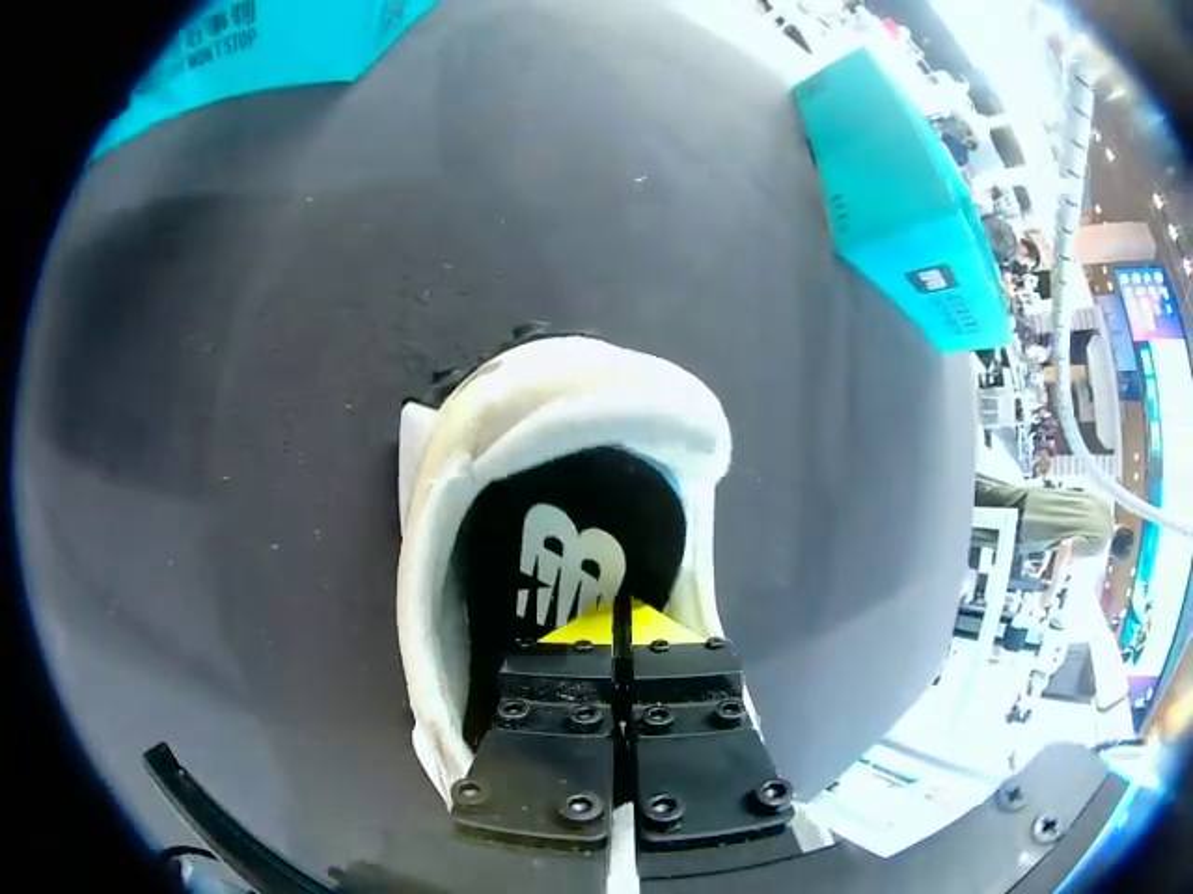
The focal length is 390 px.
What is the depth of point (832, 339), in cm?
28.3
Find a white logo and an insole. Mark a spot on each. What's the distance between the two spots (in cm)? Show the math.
White logo: at (573, 563), depth ≈ 9.9 cm
Insole: at (586, 529), depth ≈ 9.7 cm
Gap in the image plane ≈ 1.0 cm
Depth gap = 9.9 − 9.7 = 0.2 cm
Total distance = √(gap in the image plane² + depth gap²) = √(1.0² + 0.2²) = 1.0 cm
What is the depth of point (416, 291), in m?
0.143
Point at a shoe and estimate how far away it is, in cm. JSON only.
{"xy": [535, 513], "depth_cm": 9.5}
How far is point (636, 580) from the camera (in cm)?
10.3
